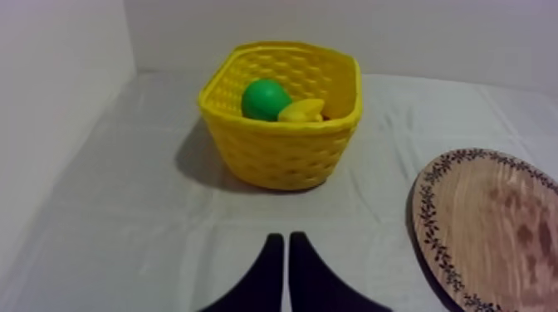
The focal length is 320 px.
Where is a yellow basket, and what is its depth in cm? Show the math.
Position in the image: (283, 153)
Endpoints: (202, 115), (361, 115)
Size in the image = 361 - 202 = 159 px
True size ~ 17.1 cm
Depth = focal length * true size / size in the image = 320 * 17.1 / 159 = 34.4 cm
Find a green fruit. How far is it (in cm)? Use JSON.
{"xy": [266, 98], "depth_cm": 42.9}
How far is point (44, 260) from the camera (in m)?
0.30
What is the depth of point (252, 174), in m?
0.37
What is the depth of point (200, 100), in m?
0.35
